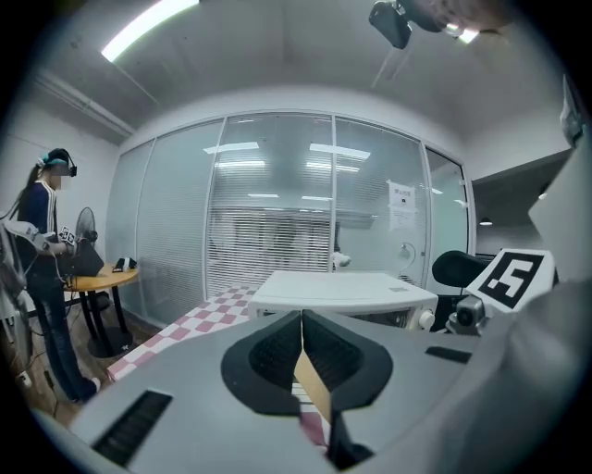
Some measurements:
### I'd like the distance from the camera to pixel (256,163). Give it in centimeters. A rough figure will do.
111 cm

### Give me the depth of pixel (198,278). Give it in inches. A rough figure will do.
43 in

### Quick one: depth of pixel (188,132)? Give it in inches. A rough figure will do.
44 in

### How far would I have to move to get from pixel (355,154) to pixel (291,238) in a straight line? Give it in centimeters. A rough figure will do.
95 cm

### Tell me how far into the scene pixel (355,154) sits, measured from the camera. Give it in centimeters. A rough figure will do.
110 cm

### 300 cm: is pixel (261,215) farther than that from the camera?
no

